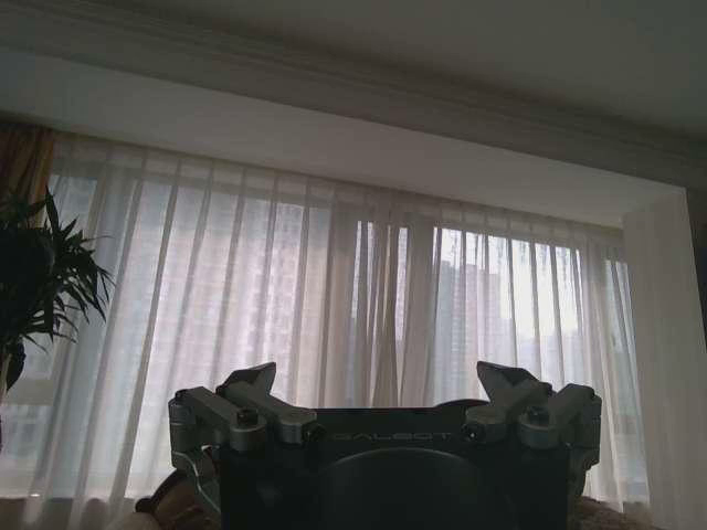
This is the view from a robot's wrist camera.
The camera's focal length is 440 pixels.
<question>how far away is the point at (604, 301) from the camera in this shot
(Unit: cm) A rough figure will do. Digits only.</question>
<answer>309</answer>
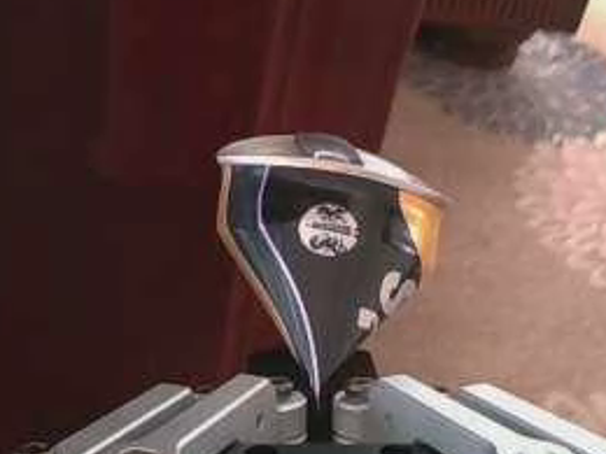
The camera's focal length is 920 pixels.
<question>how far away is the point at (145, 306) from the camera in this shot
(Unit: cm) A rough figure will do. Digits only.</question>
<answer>80</answer>
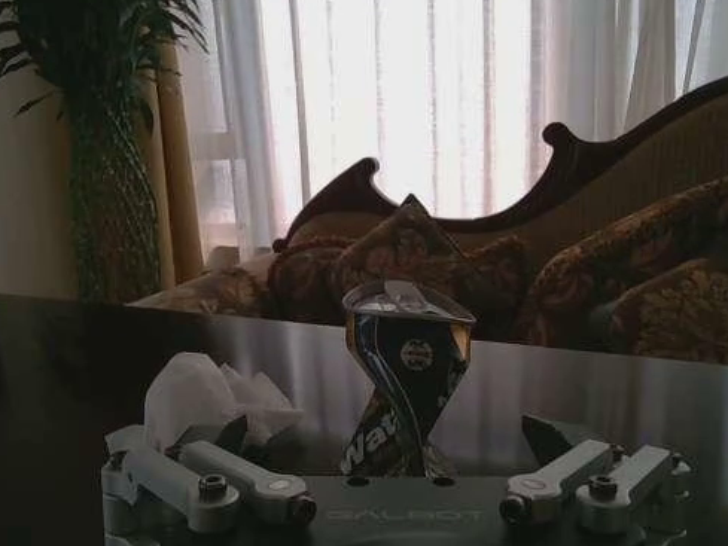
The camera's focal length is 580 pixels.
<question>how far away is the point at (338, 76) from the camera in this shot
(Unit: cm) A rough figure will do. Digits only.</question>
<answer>236</answer>
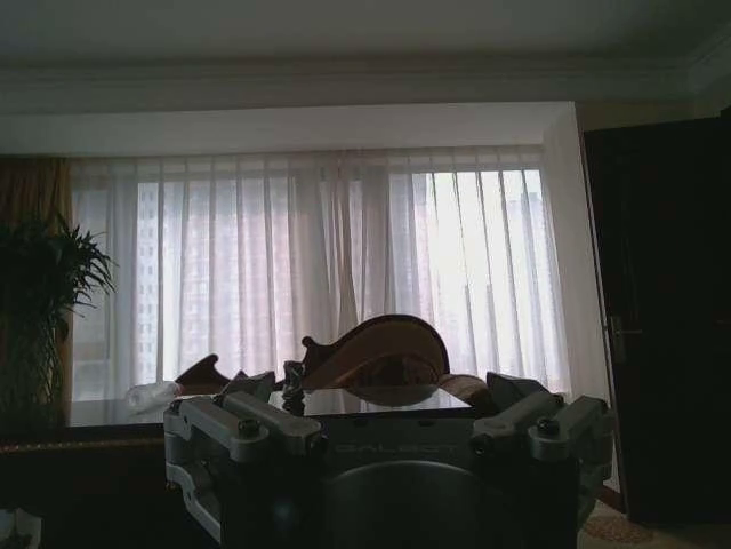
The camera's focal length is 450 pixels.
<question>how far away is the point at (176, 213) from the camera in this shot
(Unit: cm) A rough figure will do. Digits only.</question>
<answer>324</answer>
